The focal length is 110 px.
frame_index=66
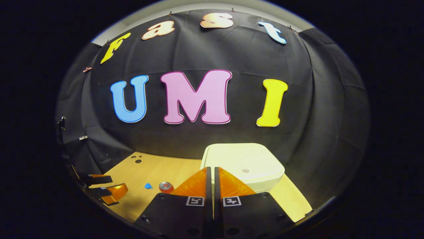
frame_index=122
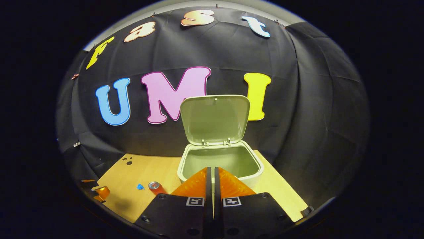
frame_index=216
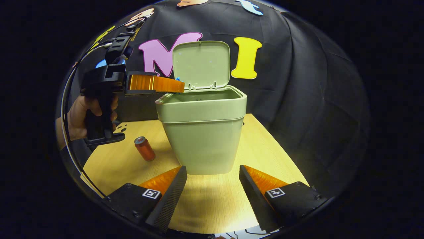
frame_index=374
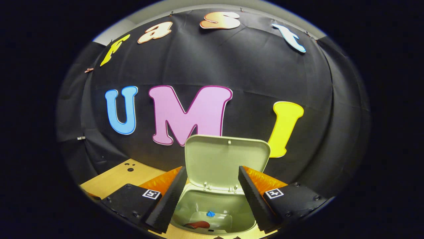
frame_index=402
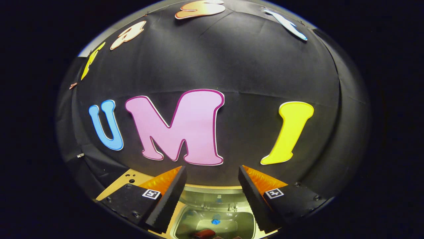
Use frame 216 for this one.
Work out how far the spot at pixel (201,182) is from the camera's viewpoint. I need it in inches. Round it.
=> 12 inches
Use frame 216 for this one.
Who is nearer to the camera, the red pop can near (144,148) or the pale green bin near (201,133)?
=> The pale green bin
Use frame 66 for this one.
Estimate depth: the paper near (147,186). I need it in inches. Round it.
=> 16 inches
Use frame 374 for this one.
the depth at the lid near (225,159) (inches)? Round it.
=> 8 inches
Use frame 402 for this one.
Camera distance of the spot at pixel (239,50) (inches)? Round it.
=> 9 inches
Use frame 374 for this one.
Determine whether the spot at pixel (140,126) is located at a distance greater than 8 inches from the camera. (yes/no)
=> Yes
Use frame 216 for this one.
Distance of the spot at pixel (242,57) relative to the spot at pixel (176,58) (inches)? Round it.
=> 14 inches
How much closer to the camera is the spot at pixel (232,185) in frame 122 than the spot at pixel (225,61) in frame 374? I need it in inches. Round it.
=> 9 inches
